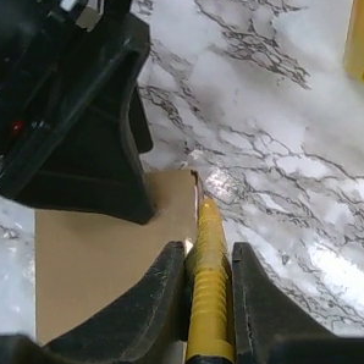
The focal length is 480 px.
Distance of the point at (252,349) from the lens?
Answer:
2.8 in.
Where along the depth axis is the box at (94,276), counting from the camera?
Answer:
10.7 in.
what depth is the point at (26,100) at
Answer:
8.2 in.
